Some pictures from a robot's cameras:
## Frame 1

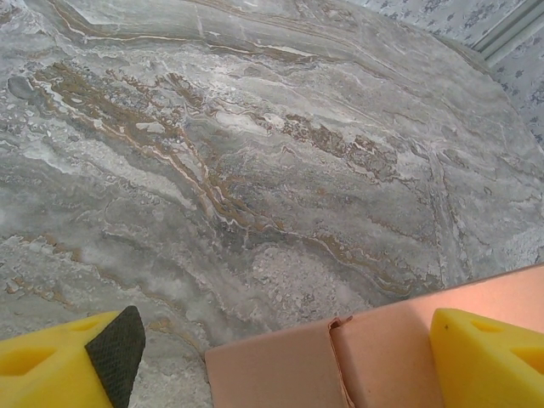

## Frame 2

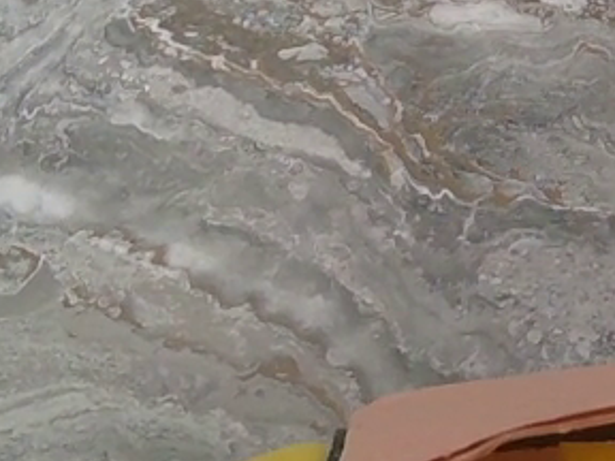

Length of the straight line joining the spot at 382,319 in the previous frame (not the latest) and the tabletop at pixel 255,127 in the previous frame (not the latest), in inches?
About 7.1in.
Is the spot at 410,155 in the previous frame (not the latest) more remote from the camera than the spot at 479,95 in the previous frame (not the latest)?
nope
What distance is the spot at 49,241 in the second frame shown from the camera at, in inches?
It's 10.0in away.
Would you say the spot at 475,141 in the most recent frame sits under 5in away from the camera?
nope
